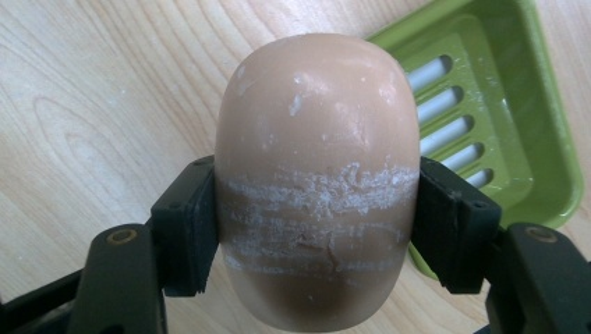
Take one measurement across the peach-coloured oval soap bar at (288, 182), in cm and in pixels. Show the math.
Real size ≈ 5.6 cm
Edge pixels: (216, 182), (417, 182)
Size in pixels = 417 − 216 = 201 px
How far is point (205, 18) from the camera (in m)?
0.14
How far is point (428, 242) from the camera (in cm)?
8.5
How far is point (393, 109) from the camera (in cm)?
7.4
